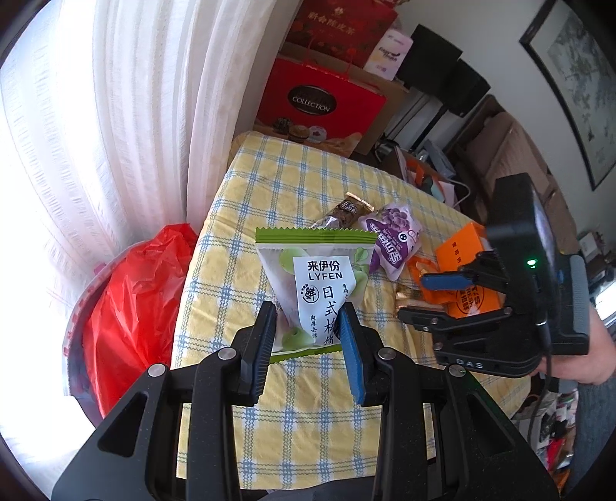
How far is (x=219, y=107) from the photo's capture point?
211 millimetres

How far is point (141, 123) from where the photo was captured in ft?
0.574

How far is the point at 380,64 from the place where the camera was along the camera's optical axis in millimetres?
491

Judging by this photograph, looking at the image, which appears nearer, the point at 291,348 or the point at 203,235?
the point at 291,348

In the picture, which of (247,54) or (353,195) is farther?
(353,195)

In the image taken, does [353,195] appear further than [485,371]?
Yes

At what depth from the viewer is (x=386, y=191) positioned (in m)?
0.329

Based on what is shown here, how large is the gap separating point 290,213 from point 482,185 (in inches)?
34.03

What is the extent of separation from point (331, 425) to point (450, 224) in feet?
1.234

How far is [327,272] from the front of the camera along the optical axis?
0.114 meters

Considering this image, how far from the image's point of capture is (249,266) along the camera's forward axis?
0.667ft

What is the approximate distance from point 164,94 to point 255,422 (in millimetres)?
296

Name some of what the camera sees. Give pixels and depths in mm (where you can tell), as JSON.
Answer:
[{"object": "green-and-white LYFEN snack packet", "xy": [319, 270], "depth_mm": 113}, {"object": "red gift box", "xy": [319, 104], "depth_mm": 490}, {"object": "white curtain", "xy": [116, 116]}, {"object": "yellow checked cloth", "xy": [293, 181], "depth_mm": 279}, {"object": "red plastic bag", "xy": [131, 301], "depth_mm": 229}]

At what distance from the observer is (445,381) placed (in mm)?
61

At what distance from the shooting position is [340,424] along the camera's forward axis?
0.154 m

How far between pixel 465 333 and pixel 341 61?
622mm

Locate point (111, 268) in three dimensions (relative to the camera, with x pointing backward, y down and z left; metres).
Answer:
(-0.266, 0.029, 0.287)

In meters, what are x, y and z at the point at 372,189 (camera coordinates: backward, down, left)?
(-0.320, -0.083, -0.094)
